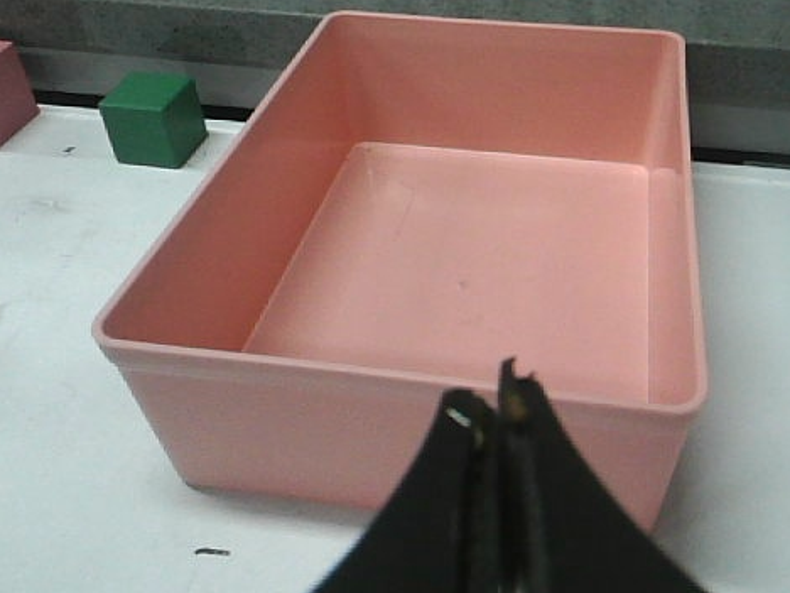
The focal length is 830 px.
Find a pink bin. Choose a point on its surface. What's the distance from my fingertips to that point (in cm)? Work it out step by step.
Where the fingertips would meet: pixel (500, 450), depth ≈ 11.7 cm
Pink bin: pixel (448, 198), depth ≈ 56.4 cm
Ahead = object depth − fingertip depth = 56.4 − 11.7 = 44.7 cm
Right of the fingertips ≈ -2.4 cm
Down from the fingertips ≈ -4.8 cm
Distance = √(ahead² + right² + down²) = √(44.7² + (-2.4)² + (-4.8)²) = 45.0 cm
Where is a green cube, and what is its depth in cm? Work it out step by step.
Pixel: (152, 115)
Edge pixels: (153, 73), (153, 164)
Apparent size = 164 − 73 = 91 px
Actual size ≈ 6.6 cm
Depth = focal length × actual size ÷ apparent size = 830 × 6.6 ÷ 91 = 60.2 cm
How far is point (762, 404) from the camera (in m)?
0.429
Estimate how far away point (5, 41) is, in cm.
62.6
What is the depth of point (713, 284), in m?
0.501
